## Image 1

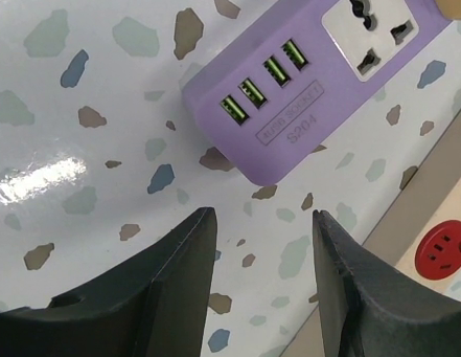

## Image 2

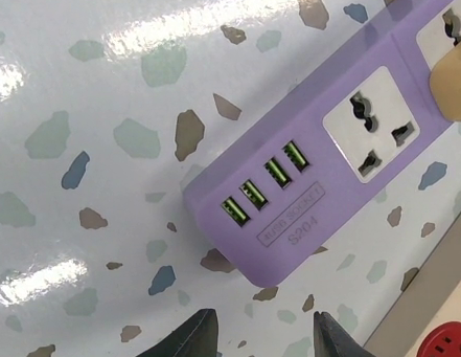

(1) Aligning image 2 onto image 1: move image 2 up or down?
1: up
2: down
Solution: 1
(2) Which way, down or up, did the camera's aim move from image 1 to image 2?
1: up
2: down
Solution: 1
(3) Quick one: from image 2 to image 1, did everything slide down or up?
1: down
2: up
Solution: 2
